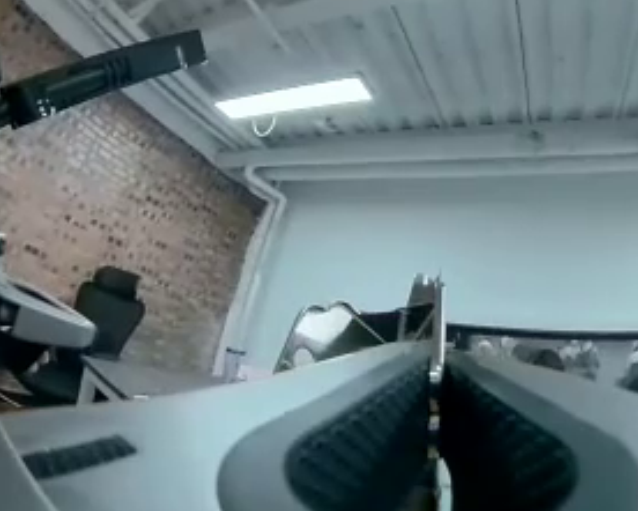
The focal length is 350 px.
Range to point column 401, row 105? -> 2.54 m
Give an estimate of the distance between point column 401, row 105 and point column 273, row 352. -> 2.34 m
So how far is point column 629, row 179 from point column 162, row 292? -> 3.86 m
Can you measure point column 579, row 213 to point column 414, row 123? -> 1.56 m
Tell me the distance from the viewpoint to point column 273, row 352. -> 3.19 m
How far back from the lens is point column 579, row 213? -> 2.12 m
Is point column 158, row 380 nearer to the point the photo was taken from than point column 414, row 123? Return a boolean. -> true
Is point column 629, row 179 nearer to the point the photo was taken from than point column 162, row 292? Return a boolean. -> true
